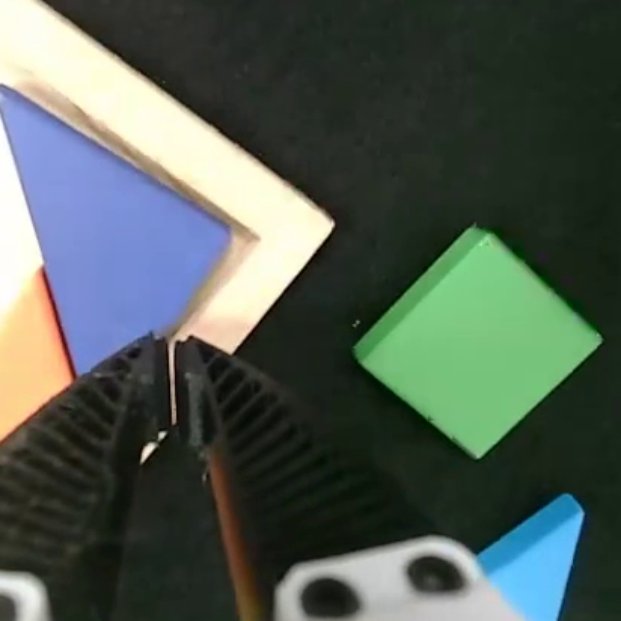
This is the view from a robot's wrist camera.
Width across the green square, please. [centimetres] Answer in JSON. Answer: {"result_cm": 3.5}
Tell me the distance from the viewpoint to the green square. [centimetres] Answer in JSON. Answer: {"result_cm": 13.6}
